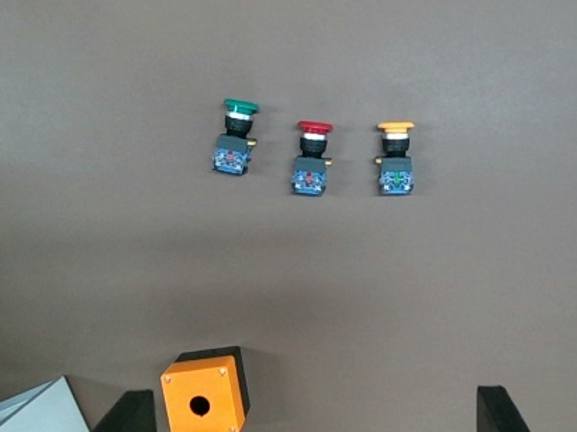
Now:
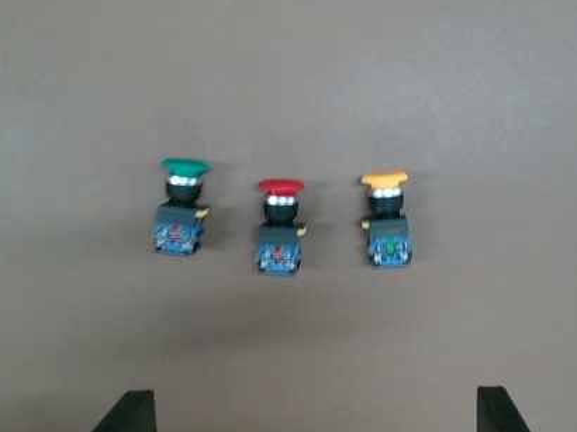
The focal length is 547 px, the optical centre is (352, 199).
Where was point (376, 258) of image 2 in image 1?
[385, 187]
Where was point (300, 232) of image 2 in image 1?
[327, 163]
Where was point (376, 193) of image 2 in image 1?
[388, 136]
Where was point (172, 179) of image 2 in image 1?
[231, 114]
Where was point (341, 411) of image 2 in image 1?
[348, 310]
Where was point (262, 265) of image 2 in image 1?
[296, 186]
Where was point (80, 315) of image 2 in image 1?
[148, 220]
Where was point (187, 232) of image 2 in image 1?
[239, 157]
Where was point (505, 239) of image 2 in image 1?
[487, 182]
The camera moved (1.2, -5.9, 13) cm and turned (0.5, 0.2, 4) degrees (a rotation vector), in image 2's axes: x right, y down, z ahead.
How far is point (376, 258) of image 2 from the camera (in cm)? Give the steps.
Same point in image 1: (385, 187)
Lens distortion: small
With the camera's turn undone = (385, 187) rotated by (-0.5, -0.2, -4) degrees = (382, 190)
Shift in y = 190 − 258 = -68 px
Pixels from centre = 190 − 199 = -9 px
Depth = (focal length × move down − pixels from centre × move ahead) ÷ shift = (547 × (-5.9) − (-9) × 13) ÷ (-68) = (-3227.3 − (-117)) ÷ (-68) = -3110.3 ÷ (-68) = 45.7 cm
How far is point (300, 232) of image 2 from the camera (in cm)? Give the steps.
Same point in image 1: (327, 163)
Lens distortion: small
With the camera's turn undone = (327, 163) rotated by (-0.5, -0.2, -4) degrees = (323, 170)
Shift in y = 170 − 232 = -62 px
Pixels from centre = 170 − 199 = -29 px
Depth = (focal length × move down − pixels from centre × move ahead) ÷ shift = (547 × (-5.9) − (-29) × 13) ÷ (-62) = (-3227.3 − (-377)) ÷ (-62) = -2850.3 ÷ (-62) = 46.0 cm
